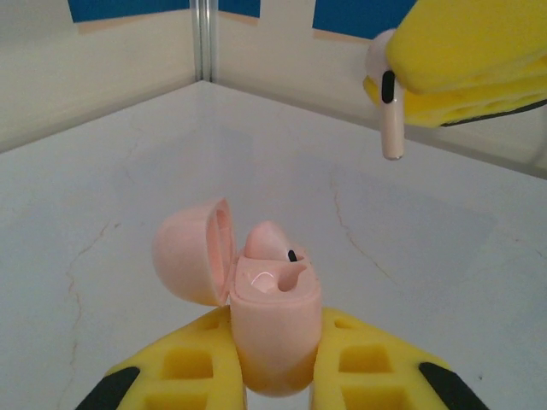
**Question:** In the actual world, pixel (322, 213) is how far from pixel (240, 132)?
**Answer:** 216 millimetres

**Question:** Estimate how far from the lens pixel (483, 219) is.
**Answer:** 394 millimetres

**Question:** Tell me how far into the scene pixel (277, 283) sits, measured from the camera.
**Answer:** 78 millimetres

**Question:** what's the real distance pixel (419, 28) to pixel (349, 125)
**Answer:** 529 millimetres

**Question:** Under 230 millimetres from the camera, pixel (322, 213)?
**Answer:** no

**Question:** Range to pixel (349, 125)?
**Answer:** 582 millimetres

